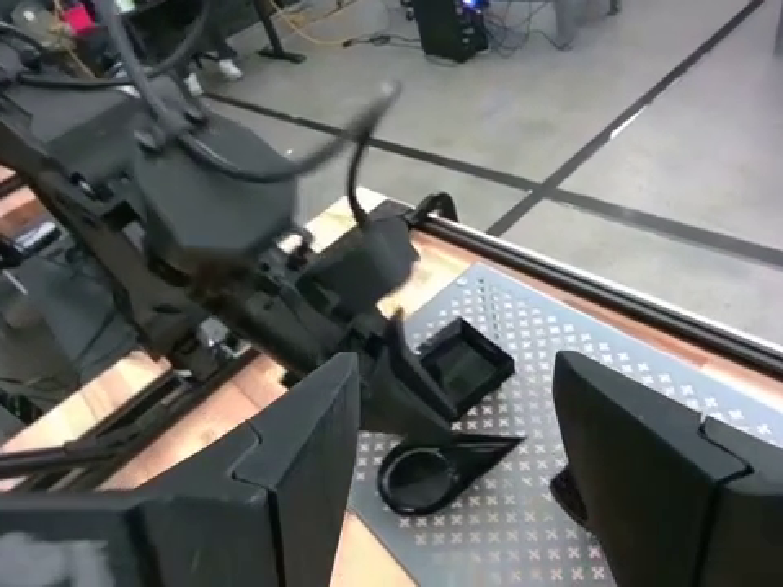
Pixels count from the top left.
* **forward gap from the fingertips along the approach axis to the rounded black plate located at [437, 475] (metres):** 0.184
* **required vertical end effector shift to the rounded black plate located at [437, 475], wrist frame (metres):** down by 0.180
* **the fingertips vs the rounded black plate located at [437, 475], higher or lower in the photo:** higher
